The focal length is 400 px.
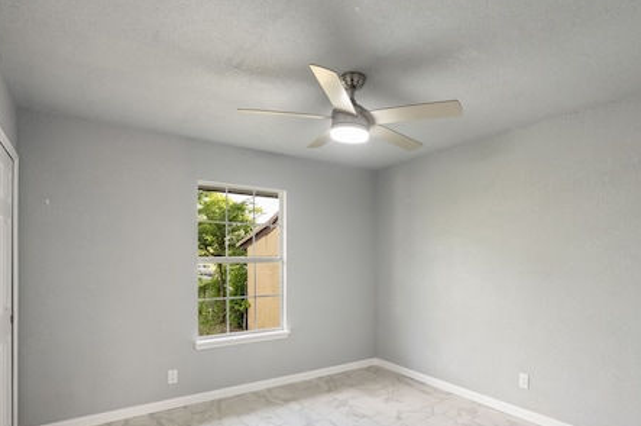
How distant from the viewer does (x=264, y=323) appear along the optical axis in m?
4.33

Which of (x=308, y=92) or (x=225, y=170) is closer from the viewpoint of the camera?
(x=308, y=92)

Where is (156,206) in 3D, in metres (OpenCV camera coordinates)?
(-1.44, -0.04, 3.74)

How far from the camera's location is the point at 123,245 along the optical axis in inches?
140

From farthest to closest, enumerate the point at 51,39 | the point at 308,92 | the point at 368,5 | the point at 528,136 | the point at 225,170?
the point at 225,170, the point at 528,136, the point at 308,92, the point at 51,39, the point at 368,5

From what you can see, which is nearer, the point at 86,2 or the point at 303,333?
the point at 86,2

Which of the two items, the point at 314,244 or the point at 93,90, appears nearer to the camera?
the point at 93,90

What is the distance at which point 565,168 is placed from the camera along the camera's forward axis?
3.06 metres

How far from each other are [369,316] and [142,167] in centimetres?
298

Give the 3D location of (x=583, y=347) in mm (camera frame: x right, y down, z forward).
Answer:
(2000, 1016, 2816)

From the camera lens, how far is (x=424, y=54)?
7.49ft

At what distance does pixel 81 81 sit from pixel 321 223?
259 centimetres

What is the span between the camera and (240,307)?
419cm

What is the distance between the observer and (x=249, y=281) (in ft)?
14.0

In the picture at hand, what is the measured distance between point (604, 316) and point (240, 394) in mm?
3252

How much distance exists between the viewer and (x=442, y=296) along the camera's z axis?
4050mm

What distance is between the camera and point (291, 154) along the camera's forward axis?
14.5 ft

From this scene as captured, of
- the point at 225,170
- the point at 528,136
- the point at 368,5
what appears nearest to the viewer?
the point at 368,5

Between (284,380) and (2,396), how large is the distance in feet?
7.65

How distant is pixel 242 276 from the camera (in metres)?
4.24

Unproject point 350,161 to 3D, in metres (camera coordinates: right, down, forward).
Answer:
(0.37, -0.57, 4.65)

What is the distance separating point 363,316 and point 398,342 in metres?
0.53

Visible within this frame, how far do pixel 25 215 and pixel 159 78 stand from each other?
157cm
